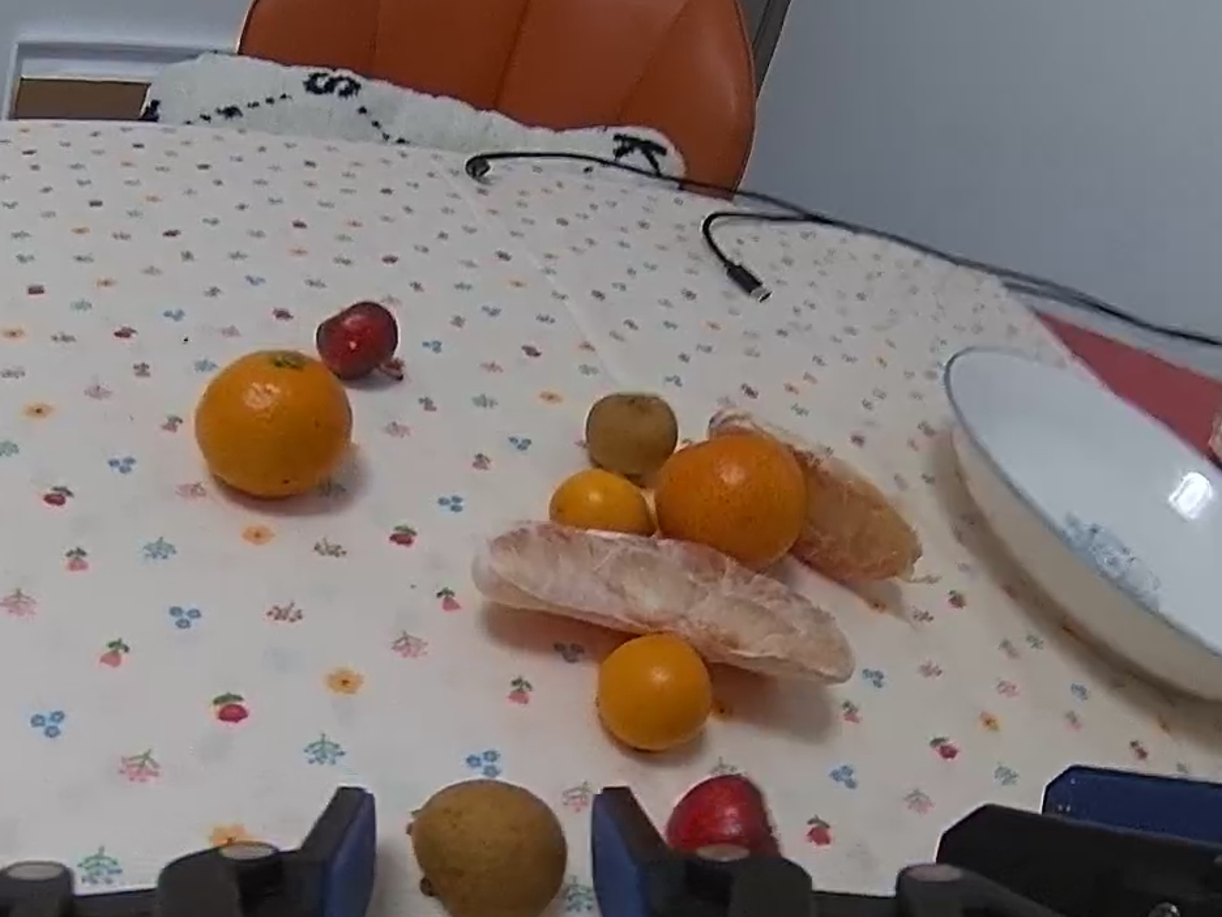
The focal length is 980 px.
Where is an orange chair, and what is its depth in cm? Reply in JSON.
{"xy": [513, 22], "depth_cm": 84.0}
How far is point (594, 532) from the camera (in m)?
0.241
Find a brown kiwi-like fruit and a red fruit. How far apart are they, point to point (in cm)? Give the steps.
Brown kiwi-like fruit: at (490, 858), depth ≈ 16.2 cm
Red fruit: at (718, 813), depth ≈ 17.8 cm
Difference in the image plane ≈ 4.3 cm
Depth difference = 17.8 − 16.2 = 1.6 cm
Total distance = √(difference in the image plane² + depth difference²) = √(4.3² + 1.6²) = 4.6 cm
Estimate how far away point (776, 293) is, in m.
0.469
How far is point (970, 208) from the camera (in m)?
1.226
